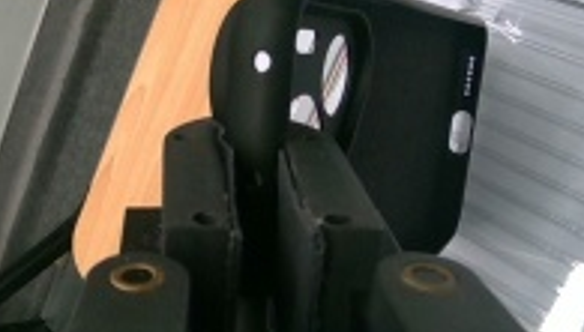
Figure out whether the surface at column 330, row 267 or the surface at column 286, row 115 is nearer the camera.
the surface at column 330, row 267

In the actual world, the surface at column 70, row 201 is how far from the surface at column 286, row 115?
approximately 136.2 cm

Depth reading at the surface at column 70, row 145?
approximately 138.2 cm

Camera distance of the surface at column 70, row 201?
approximately 137.8 cm

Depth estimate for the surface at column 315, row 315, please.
approximately 8.2 cm

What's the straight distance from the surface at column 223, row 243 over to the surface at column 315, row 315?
approximately 1.4 cm

